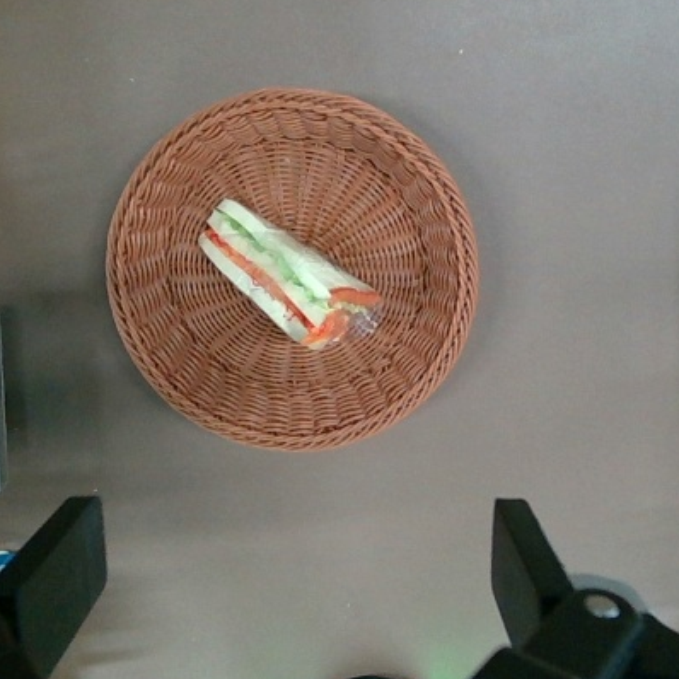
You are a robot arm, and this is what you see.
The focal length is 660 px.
gripper advance to level with the reddish-brown wicker basket at (323, 164): 39.7 cm
